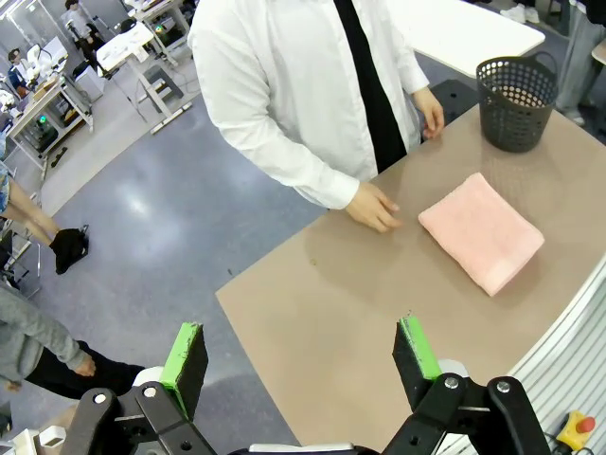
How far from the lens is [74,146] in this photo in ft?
11.90

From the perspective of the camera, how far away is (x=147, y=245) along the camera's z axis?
2.27m

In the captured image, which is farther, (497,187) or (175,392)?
(497,187)

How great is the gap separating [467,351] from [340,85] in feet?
2.07

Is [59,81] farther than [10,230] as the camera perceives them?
Yes

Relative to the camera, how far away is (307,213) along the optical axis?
203.1 cm

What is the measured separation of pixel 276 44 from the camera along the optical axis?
608mm

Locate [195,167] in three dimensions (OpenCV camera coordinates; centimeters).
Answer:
(-82.5, -51.0, 255.2)

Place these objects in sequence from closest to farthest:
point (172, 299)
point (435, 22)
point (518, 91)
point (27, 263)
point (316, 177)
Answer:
point (316, 177) → point (518, 91) → point (435, 22) → point (172, 299) → point (27, 263)

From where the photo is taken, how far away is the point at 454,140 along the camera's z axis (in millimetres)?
913

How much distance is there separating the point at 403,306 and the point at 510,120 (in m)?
0.55

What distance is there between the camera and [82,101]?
3905 millimetres

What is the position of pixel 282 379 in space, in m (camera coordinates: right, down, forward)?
(-0.042, 0.324, 0.712)

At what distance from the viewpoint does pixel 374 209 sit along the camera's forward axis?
76.1 cm

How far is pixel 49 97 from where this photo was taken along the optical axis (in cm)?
317.4

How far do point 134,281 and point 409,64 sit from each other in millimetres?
2099

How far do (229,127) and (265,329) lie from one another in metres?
0.47

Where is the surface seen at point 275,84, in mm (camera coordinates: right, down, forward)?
(-57, -315, 685)

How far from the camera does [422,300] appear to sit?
717 millimetres

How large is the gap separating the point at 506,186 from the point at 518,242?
0.21m

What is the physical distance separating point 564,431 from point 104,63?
367.6 centimetres

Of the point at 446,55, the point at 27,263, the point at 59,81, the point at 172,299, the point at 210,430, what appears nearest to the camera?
the point at 446,55

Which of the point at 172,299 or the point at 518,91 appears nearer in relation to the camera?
the point at 518,91
